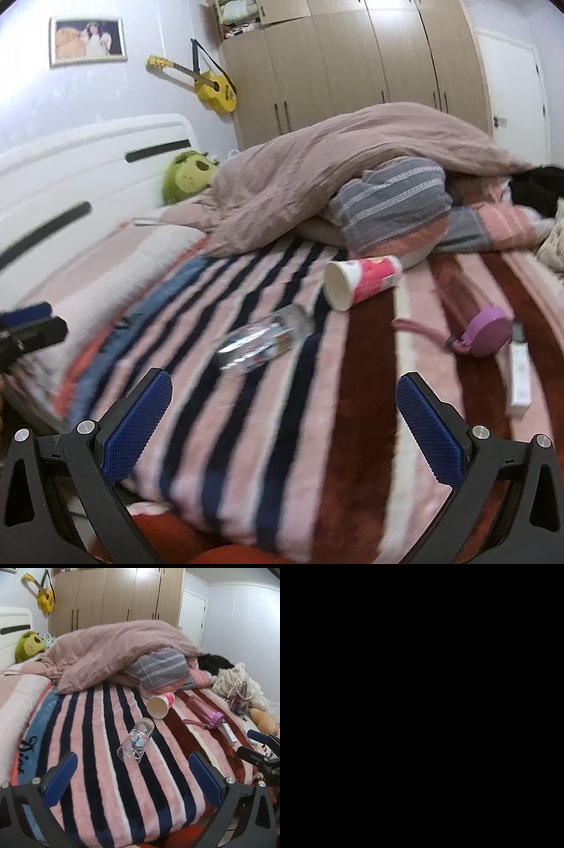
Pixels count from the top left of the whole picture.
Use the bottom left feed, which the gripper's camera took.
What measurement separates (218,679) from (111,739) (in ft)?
2.777

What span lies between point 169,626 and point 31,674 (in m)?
0.898

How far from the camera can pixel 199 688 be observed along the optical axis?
0.793m

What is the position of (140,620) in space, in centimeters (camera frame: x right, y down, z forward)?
(0.8, -54.7, 69.8)

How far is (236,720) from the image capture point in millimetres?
537

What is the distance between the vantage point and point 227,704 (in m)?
0.684

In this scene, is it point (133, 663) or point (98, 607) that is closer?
point (133, 663)

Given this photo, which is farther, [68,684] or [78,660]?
[78,660]

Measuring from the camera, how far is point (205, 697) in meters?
0.687

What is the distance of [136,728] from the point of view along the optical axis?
36.0 cm

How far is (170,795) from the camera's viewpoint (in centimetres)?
25.5

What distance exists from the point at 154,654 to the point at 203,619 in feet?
10.878

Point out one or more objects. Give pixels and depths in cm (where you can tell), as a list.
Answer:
- clear glass bottle [136,740]
- heaped pink duvet [117,654]: 57.7 cm
- white remote [229,733]: 42.7 cm
- purple-lidded pink bottle [205,711]: 50.7 cm
- clear bag [238,699]

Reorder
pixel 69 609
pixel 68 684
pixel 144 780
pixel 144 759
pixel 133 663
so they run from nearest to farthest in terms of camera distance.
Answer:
1. pixel 144 780
2. pixel 144 759
3. pixel 68 684
4. pixel 133 663
5. pixel 69 609

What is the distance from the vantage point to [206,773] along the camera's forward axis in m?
0.078

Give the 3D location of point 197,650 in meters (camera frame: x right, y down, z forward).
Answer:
(0.444, -0.439, 0.879)

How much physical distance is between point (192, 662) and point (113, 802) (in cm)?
96.2

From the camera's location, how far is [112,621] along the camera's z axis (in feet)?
5.650
